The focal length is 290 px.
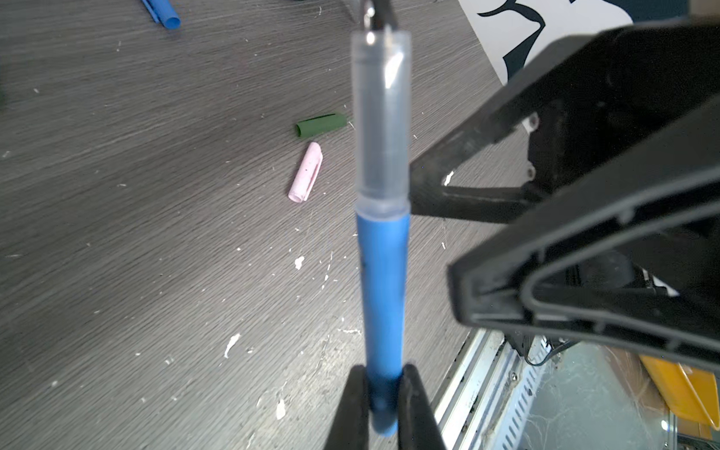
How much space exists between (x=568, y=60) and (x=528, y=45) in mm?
580

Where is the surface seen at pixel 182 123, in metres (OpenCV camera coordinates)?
(-0.138, -0.075, 0.235)

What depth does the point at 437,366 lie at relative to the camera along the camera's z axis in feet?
1.014

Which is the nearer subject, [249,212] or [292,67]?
[249,212]

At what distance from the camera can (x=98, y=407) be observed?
0.181m

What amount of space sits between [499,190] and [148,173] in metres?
0.233

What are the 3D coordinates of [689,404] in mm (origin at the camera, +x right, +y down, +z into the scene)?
(675, 347, 547)

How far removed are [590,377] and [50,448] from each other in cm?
63.6

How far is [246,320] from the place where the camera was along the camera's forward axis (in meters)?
0.228

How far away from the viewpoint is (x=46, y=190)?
0.621 ft

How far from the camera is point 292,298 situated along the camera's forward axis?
0.248m

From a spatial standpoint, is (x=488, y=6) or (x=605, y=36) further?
(x=488, y=6)

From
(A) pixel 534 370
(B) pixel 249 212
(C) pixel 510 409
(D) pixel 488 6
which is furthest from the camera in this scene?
(D) pixel 488 6

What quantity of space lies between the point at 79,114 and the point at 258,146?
0.370 ft

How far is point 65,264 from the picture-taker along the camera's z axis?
0.186 meters

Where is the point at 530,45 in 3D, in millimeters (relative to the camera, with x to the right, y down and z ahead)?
(328, -322, 522)

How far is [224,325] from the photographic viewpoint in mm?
220

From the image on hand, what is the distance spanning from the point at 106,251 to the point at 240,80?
164 millimetres

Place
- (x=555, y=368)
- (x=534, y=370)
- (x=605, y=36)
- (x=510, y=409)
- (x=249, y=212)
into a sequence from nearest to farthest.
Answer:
(x=605, y=36), (x=249, y=212), (x=510, y=409), (x=534, y=370), (x=555, y=368)

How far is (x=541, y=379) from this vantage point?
391 millimetres

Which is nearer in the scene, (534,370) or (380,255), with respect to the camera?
(380,255)

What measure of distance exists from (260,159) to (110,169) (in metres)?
0.099

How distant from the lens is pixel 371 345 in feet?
0.256
